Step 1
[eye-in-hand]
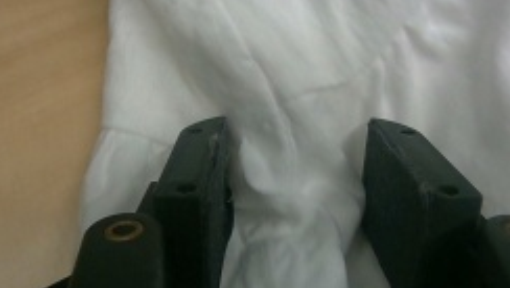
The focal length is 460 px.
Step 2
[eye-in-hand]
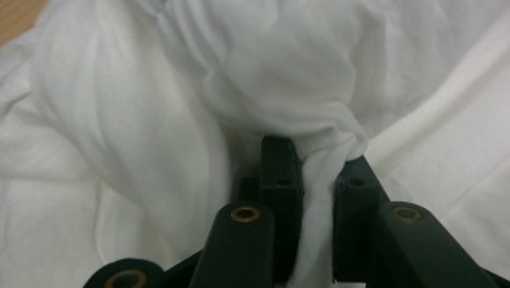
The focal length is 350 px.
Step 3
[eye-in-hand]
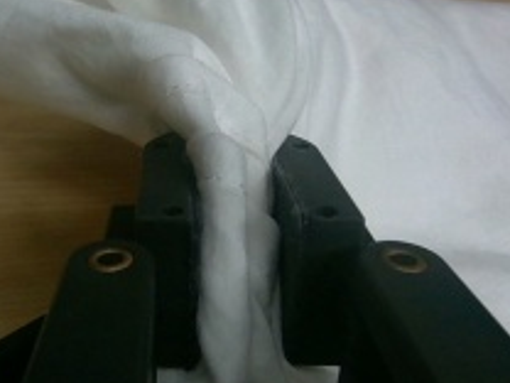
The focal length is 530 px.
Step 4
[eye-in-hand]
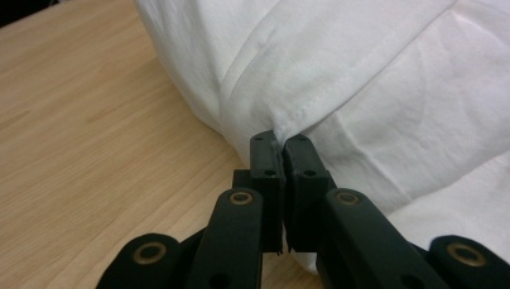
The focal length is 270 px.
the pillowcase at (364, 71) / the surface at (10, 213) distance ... 216 mm.
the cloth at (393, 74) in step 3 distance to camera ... 203 mm.
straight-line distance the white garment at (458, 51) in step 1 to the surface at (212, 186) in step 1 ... 88 mm.
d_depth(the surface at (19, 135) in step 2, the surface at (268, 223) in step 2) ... 45 mm.
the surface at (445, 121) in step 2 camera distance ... 112 mm.
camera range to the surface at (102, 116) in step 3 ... 120 mm.
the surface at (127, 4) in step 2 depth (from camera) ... 143 mm.
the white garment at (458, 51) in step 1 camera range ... 128 mm.
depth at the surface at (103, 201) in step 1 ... 97 mm.
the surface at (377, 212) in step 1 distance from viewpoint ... 93 mm.
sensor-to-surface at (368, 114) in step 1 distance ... 115 mm.
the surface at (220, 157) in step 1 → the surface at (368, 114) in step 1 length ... 44 mm.
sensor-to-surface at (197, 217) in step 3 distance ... 85 mm.
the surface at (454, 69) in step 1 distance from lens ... 124 mm.
